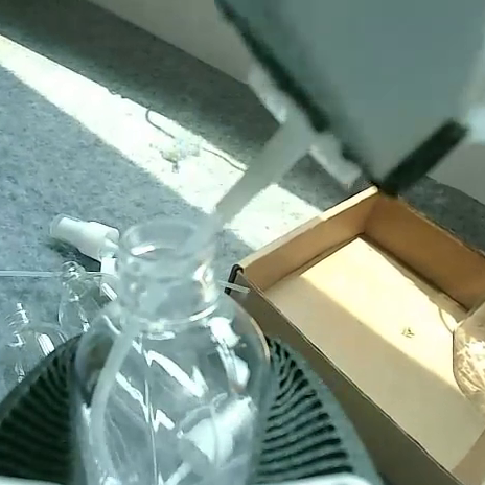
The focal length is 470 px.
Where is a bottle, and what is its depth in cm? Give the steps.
Pixel: (172, 360)
Endpoints: (75, 360), (268, 360)
Span in pixels = 268 - 75 = 193 px
True span ~ 4.3 cm
Distance from the camera = focal length * true span / span in pixels = 470 * 4.3 / 193 = 10.5 cm
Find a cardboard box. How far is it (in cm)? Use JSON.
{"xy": [367, 287], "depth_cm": 32.2}
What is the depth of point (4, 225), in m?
0.31
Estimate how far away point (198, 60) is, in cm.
54.0
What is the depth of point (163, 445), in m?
0.10
